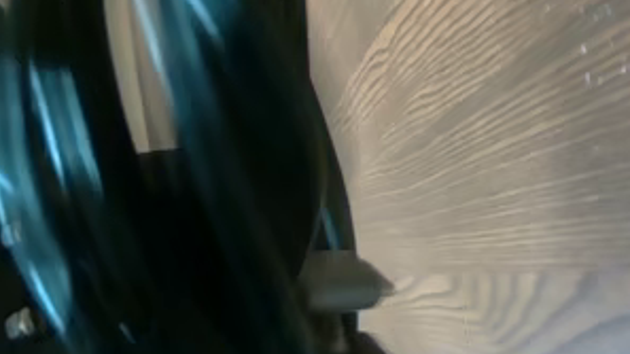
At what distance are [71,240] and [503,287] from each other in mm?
341

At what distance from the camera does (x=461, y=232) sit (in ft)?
1.415

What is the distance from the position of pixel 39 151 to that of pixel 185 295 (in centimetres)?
2.6

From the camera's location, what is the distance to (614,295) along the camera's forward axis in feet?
0.951

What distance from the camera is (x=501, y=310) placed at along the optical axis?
412 millimetres

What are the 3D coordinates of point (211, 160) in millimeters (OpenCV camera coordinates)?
(-13, -2, 85)

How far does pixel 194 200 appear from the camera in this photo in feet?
0.287

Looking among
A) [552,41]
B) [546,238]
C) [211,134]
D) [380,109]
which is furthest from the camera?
[380,109]

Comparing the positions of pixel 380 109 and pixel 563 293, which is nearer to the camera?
pixel 563 293

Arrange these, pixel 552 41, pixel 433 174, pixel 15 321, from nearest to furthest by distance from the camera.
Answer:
pixel 15 321
pixel 552 41
pixel 433 174

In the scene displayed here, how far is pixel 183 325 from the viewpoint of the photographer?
0.295 feet

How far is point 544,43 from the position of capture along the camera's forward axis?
0.270 m

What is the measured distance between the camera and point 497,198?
1.189 feet

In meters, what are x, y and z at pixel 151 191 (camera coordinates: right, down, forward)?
(-0.021, 0.002, 0.089)

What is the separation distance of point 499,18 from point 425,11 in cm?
7.4

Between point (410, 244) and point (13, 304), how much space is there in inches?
16.90

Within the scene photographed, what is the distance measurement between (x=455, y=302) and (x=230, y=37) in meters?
0.430

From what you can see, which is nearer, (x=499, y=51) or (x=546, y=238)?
(x=499, y=51)

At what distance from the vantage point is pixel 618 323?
294mm

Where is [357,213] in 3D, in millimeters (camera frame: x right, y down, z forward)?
(40, 34, 689)

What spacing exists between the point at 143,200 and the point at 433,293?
46.4 cm

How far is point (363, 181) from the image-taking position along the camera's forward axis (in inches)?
24.27

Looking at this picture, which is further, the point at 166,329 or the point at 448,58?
the point at 448,58
